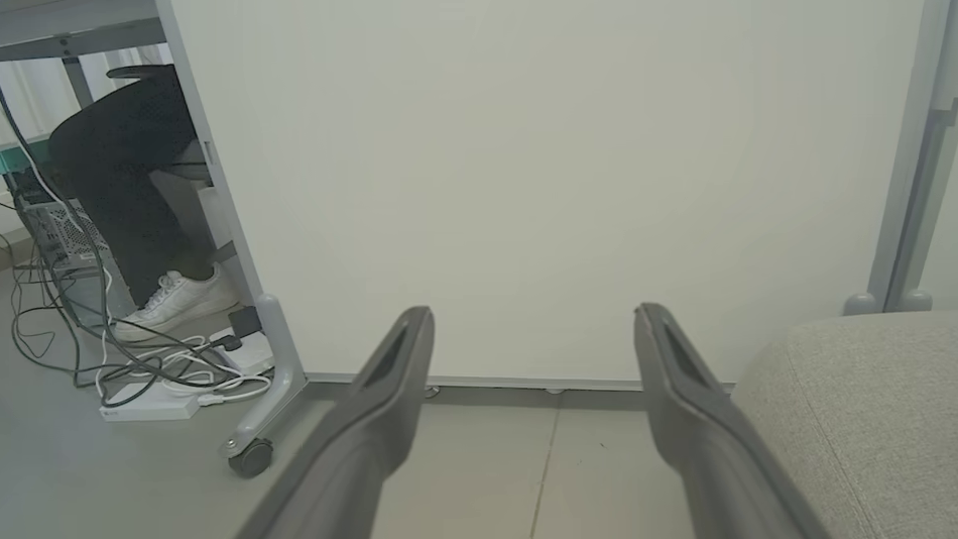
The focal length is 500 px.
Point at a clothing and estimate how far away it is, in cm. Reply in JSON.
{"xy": [121, 138], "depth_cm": 108.1}
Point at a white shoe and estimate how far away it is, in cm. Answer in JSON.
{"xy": [185, 300], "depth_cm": 126.4}
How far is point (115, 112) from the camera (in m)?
1.072
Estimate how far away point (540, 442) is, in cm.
77.1
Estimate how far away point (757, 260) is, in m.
0.689
